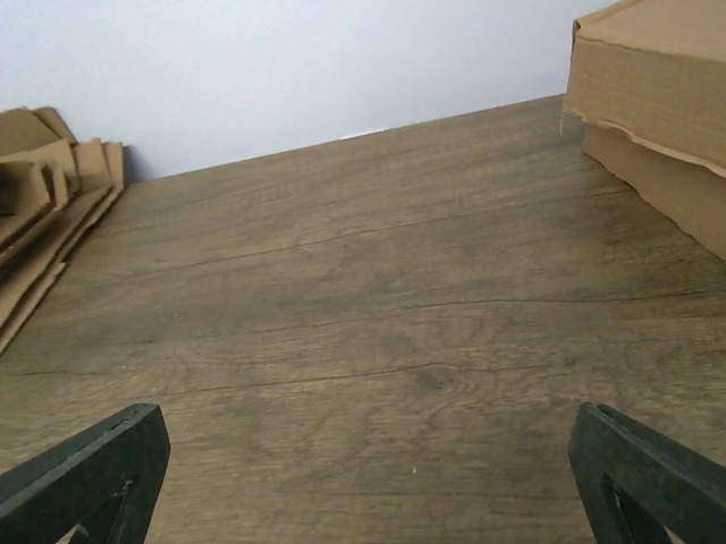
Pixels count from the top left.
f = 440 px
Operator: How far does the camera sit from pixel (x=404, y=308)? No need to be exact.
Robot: 26 centimetres
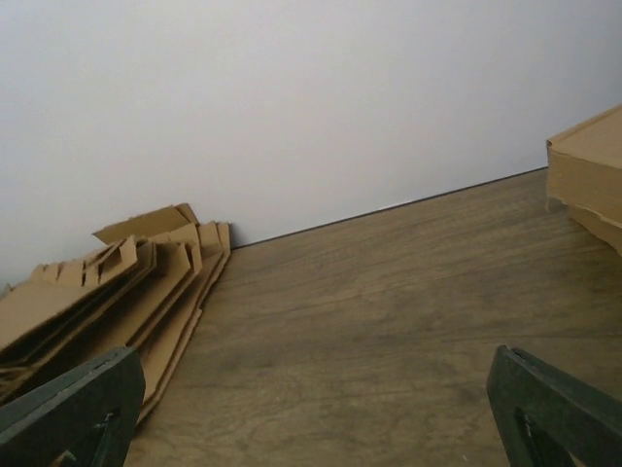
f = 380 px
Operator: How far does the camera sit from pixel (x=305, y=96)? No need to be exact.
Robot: 51 centimetres
